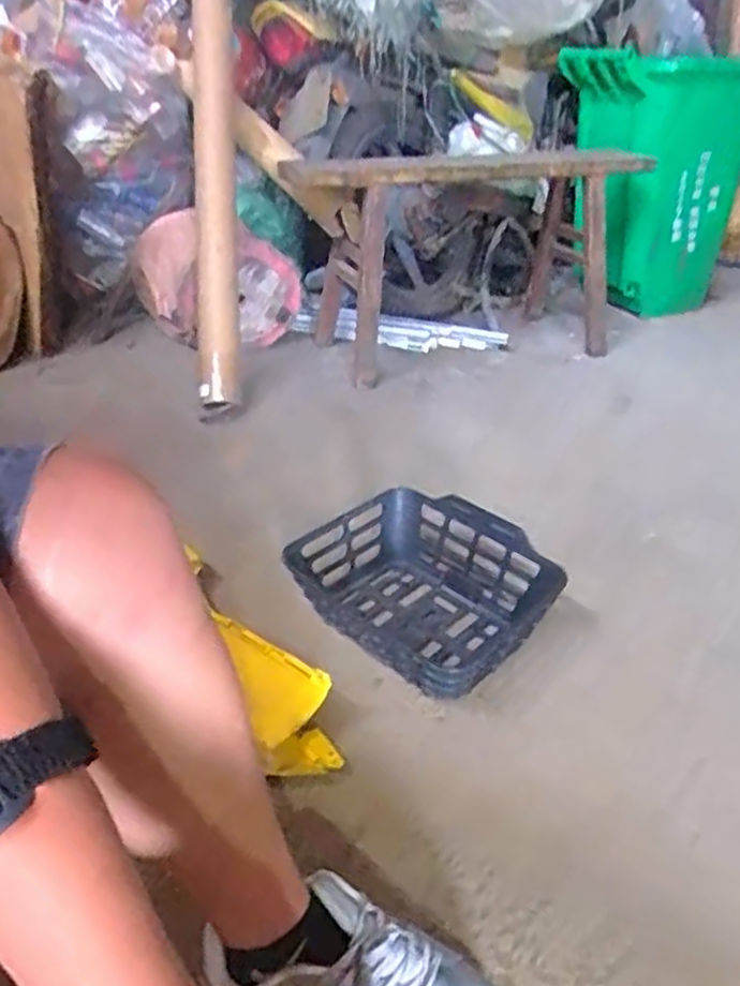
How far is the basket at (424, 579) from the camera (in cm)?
103.6
